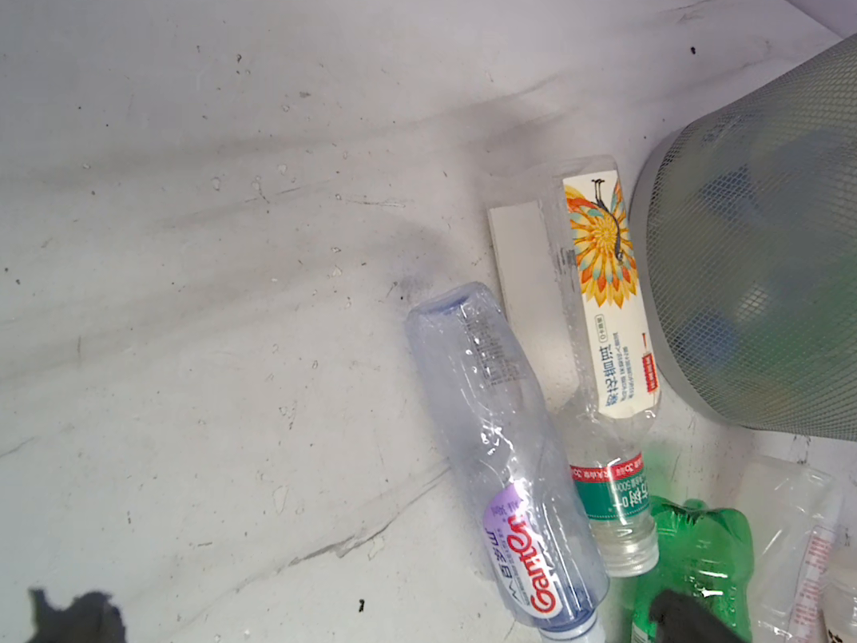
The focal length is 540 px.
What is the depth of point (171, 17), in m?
0.255
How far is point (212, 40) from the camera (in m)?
0.262
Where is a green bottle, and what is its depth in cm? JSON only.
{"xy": [701, 537], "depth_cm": 30.1}
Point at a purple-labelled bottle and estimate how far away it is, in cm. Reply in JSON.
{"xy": [504, 448], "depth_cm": 25.3}
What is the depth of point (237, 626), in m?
0.241
